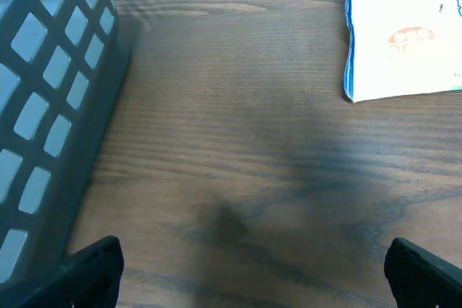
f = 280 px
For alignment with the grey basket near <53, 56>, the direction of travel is left.
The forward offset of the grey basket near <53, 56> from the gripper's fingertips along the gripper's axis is 100 mm.
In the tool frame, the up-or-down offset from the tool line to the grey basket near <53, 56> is 53 mm up.
